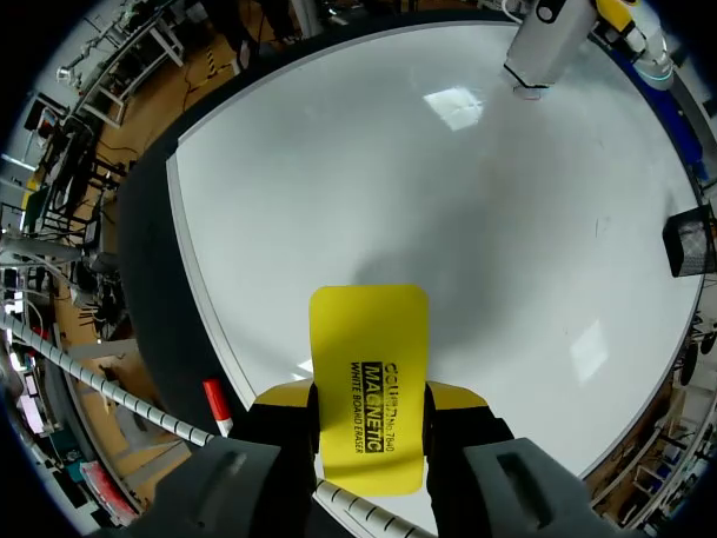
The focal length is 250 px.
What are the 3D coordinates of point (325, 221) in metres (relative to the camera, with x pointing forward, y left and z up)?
(0.175, 0.024, 0.034)

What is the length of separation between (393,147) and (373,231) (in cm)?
7.0

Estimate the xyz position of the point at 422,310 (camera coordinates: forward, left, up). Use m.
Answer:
(0.093, -0.025, -0.016)

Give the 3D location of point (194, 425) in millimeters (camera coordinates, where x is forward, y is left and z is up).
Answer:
(175, 171, -157)

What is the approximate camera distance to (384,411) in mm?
87

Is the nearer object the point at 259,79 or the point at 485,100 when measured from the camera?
the point at 485,100

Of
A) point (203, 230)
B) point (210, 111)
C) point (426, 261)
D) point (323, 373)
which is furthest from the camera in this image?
point (210, 111)

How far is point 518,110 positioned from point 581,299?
0.186 m

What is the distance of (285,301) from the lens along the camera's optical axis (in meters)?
0.172

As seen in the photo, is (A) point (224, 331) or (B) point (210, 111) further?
(B) point (210, 111)

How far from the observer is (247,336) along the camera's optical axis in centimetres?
17.3

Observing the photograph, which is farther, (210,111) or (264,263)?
(210,111)

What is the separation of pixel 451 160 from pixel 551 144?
0.384ft

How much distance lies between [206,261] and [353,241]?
0.419ft

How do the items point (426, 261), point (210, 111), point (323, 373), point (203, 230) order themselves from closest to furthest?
point (323, 373) < point (426, 261) < point (203, 230) < point (210, 111)

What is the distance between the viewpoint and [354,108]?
0.603 ft

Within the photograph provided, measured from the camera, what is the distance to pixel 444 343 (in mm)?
156

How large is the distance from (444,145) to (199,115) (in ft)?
0.908

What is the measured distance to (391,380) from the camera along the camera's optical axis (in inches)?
3.51

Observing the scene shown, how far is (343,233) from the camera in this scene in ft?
0.565

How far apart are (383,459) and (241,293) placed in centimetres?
15.1

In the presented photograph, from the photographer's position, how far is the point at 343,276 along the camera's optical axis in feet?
0.555

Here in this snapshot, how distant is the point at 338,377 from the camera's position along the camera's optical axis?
9.0 cm
